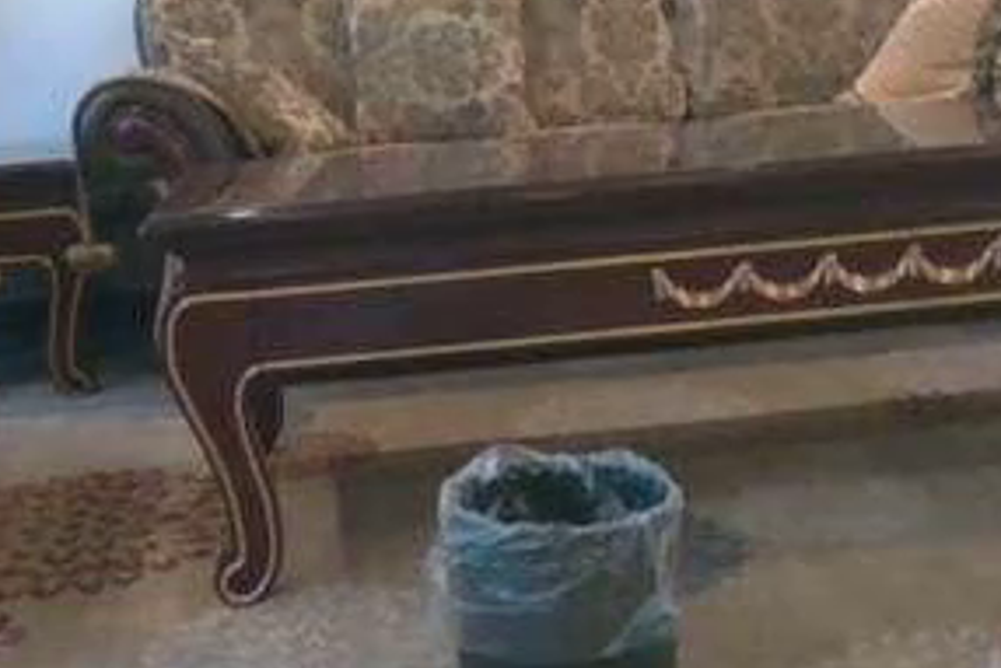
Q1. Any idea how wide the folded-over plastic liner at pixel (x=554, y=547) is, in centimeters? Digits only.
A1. 21.6

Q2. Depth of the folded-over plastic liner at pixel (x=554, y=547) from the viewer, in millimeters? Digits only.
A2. 1228

